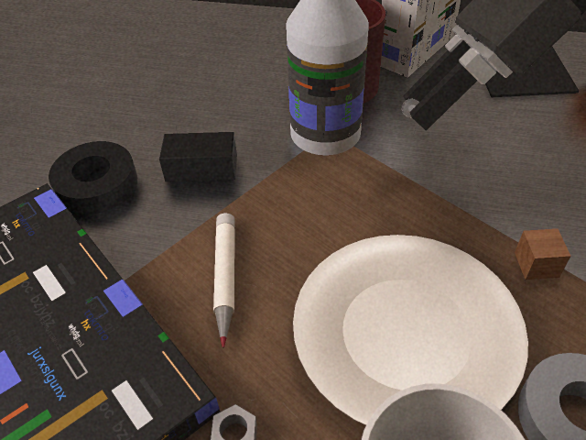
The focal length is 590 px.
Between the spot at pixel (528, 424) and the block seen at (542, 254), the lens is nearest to the spot at pixel (528, 424).
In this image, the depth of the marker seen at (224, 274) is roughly 430 millimeters.
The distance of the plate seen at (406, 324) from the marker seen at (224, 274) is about 134 millimeters.
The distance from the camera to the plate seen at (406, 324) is 410 millimeters.
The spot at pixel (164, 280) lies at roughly 446 millimeters from the camera.
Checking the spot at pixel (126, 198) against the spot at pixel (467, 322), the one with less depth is the spot at pixel (467, 322).
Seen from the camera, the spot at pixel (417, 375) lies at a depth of 385 millimeters.
